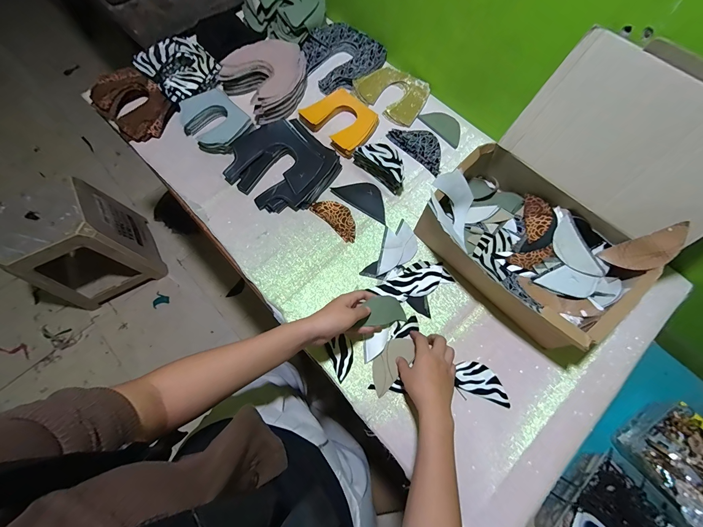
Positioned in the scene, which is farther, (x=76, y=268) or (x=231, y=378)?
(x=76, y=268)

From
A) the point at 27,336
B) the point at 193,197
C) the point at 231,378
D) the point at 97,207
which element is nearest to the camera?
the point at 231,378

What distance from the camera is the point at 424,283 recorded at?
55.7 centimetres

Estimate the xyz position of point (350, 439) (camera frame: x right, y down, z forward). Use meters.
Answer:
(-0.003, 0.454, 0.774)

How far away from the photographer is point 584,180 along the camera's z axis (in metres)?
0.50

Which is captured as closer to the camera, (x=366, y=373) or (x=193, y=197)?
(x=366, y=373)

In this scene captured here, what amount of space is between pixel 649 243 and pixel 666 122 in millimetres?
174

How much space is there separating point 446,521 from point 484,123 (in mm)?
694

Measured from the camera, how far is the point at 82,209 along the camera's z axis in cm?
100.5

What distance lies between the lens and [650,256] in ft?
1.53

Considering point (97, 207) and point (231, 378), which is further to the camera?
point (97, 207)

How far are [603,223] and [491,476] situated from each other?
43.8cm

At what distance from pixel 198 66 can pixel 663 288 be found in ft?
3.41

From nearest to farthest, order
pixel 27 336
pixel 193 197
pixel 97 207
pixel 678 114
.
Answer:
pixel 678 114, pixel 193 197, pixel 97 207, pixel 27 336

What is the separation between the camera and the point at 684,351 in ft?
2.08

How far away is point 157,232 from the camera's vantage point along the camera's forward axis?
1342 mm

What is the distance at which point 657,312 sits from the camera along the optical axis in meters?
0.53

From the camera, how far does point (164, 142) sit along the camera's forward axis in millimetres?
669

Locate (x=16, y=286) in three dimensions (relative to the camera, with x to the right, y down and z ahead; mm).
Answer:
(-1364, 94, 1225)

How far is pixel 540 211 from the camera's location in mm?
541

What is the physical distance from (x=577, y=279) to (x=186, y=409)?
60.0cm

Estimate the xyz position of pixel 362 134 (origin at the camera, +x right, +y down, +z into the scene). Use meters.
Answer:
(0.025, -0.281, 0.656)

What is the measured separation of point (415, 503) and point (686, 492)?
0.51m
